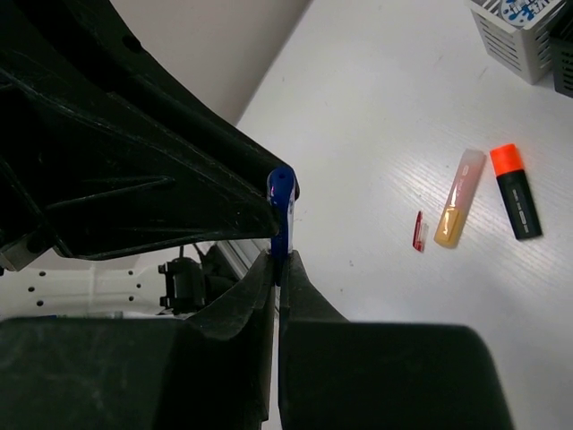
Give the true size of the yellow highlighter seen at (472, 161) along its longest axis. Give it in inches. Roughly 4.7 inches at its longest.
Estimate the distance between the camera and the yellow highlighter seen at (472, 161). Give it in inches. It's 16.2 inches away.
